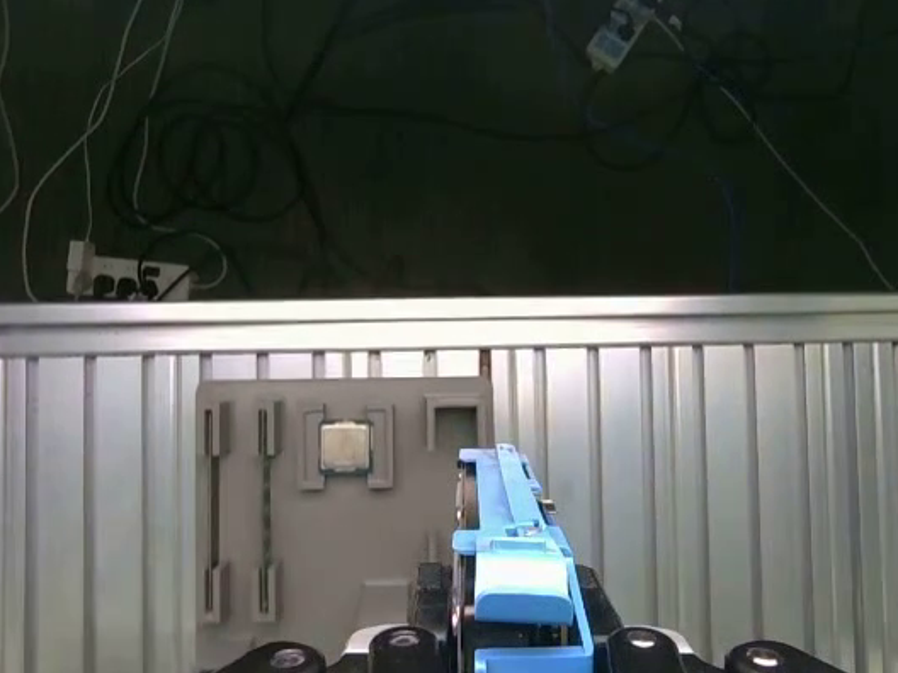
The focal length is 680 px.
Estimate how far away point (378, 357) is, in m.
0.48
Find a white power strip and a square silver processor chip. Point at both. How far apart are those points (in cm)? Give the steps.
White power strip: at (102, 279), depth: about 126.6 cm
Square silver processor chip: at (344, 441), depth: about 45.7 cm
Gap across the image: about 64.0 cm
Depth gap = 126.6 - 45.7 = 80.9 cm
Distance = sqrt(gap across the image^2 + depth gap^2) = sqrt(64.0^2 + 80.9^2) = 103.2 cm
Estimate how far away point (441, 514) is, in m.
0.47
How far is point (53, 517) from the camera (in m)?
0.46
